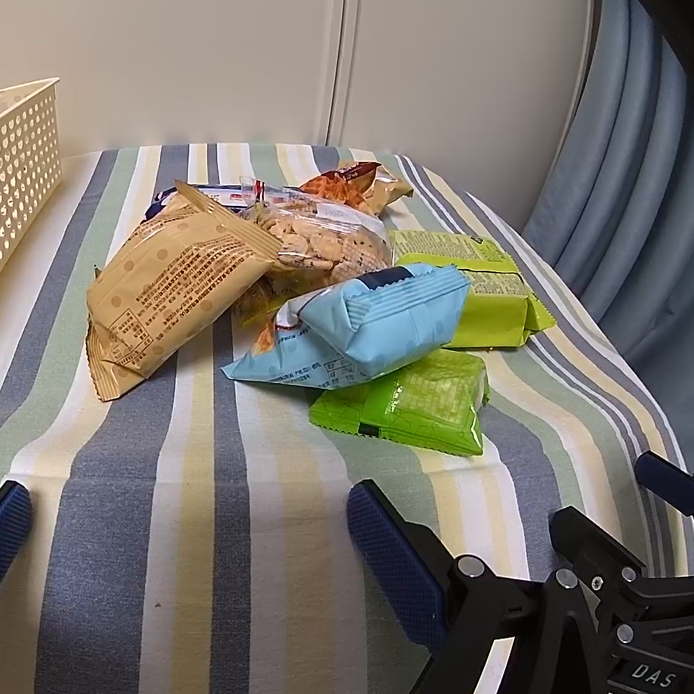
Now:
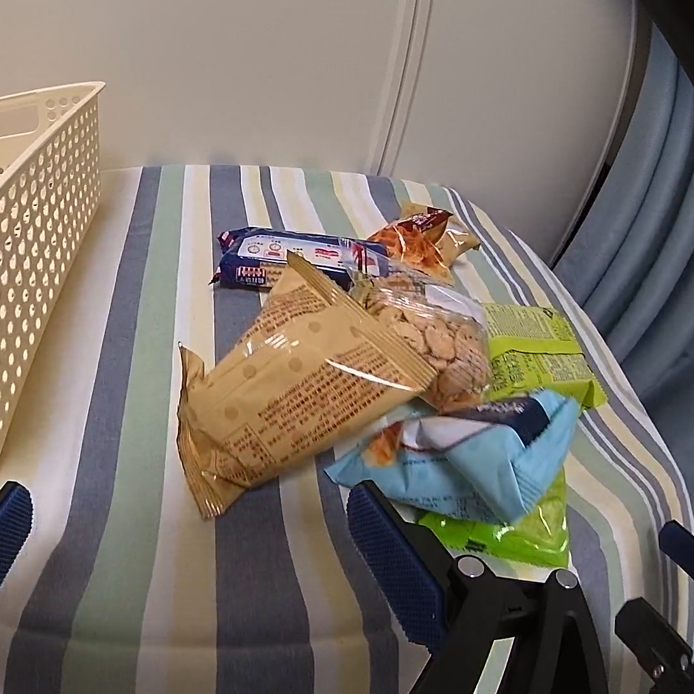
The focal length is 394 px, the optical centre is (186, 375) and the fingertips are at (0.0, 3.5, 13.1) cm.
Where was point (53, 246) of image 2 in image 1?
[9, 207]
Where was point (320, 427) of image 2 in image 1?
[185, 303]
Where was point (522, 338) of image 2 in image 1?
[439, 256]
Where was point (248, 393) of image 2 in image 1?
[128, 283]
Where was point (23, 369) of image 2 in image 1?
out of view
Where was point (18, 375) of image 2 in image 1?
out of view
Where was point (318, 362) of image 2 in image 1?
[180, 249]
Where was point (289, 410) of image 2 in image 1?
[159, 292]
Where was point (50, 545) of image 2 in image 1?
out of view
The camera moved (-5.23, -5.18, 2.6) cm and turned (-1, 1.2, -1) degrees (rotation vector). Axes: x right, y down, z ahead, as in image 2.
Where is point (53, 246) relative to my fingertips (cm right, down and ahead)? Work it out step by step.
Match in image 1: (9, 207)
Lens distortion: too large to triangulate
Depth ≈ 21.5 cm
Right of the camera ≈ -7.9 cm
Down from the camera ≈ -7.6 cm
From the fingertips = (right, down, depth) − fingertips = (-7.9, -7.6, 21.5) − (0.0, 3.5, 13.1) = (-7.9, -11.1, 8.4) cm
Between the fingers? no
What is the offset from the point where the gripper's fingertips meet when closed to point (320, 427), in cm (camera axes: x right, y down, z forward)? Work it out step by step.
Match in image 1: (185, 303)
Lens distortion: small
With the camera's turn undone = (185, 303) rotated by (1, -1.2, 1) degrees = (178, 296)
Shift in x = 178 − 320 = -142 px
Pixels from centre = 178 − 186 = -8 px
Depth = (focal length × move right − pixels from centre × move ahead) / shift = (394 × (-5.23) − (-8) × 2.6) / (-142) = (-2060.62 − (-20.8)) / (-142) = -2039.82 / (-142) = 14.4 cm
Right of the camera ≈ 5.1 cm
Down from the camera ≈ 2.0 cm
From the fingertips = (right, down, depth) − fingertips = (5.1, 2.0, 14.4) − (0.0, 3.5, 13.1) = (5.1, -1.5, 1.3) cm
Between the fingers? no
